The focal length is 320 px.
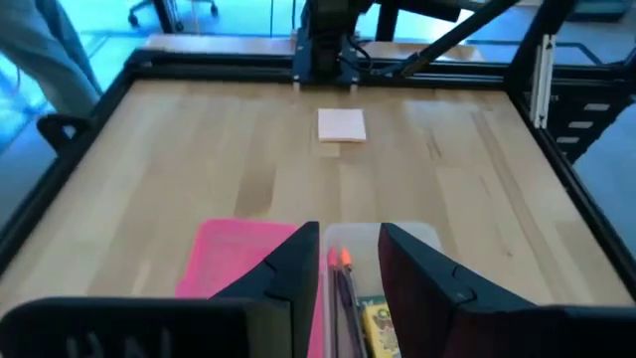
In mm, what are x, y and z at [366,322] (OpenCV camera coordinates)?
(43, 134, 307)

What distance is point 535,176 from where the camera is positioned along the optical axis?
483mm

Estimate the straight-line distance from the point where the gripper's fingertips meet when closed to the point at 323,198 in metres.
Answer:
0.33

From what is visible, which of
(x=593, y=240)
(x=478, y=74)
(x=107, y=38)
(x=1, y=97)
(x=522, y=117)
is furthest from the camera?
(x=107, y=38)

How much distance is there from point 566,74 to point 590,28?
8.984 ft

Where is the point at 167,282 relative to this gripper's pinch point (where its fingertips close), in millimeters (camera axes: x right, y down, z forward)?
(-183, 94, 251)

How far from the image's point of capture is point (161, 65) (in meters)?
0.64

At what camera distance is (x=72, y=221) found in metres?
0.41

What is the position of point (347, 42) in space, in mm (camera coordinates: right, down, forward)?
(54, -285, 650)

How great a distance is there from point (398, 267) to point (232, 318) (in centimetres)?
5.9

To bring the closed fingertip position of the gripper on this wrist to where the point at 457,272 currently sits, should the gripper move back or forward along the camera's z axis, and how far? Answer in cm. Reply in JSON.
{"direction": "back", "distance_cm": 4.0}

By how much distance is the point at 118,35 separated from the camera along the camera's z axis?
262.4cm

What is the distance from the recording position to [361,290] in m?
0.36

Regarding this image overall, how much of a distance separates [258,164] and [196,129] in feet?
0.44

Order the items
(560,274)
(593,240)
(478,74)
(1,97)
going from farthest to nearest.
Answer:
(1,97)
(478,74)
(593,240)
(560,274)

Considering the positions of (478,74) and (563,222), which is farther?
(478,74)

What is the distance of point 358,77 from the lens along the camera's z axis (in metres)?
0.59

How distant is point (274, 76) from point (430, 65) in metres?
0.31

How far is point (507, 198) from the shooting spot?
453mm

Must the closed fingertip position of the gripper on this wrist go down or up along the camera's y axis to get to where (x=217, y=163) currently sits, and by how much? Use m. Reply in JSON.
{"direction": "up", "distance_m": 0.048}

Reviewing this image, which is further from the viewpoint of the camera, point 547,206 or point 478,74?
point 478,74

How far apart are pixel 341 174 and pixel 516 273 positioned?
0.25 m

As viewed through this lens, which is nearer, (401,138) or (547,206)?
(547,206)

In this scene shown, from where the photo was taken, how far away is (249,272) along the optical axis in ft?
0.23

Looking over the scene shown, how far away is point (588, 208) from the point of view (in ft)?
1.44

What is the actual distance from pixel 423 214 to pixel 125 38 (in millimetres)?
3018

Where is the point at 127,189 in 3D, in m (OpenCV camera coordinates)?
(-0.269, 0.009, 0.445)
